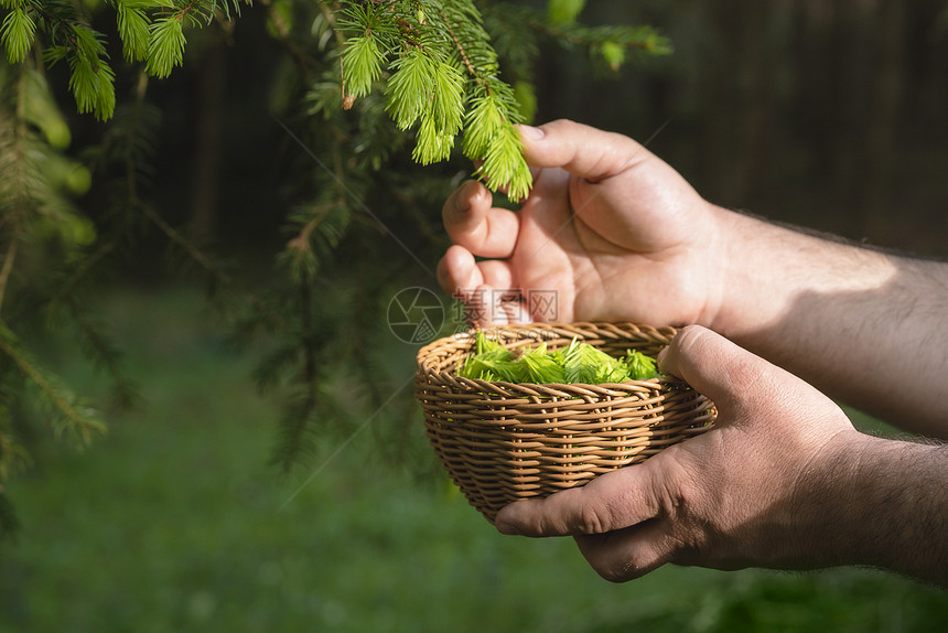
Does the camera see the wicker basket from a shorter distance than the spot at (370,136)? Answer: Yes.
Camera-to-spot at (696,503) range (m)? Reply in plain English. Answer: Depth: 0.540m.
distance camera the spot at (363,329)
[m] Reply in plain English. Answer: Roughly 0.725m.
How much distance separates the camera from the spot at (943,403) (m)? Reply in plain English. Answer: The spot at (943,403) sits about 0.687m away.
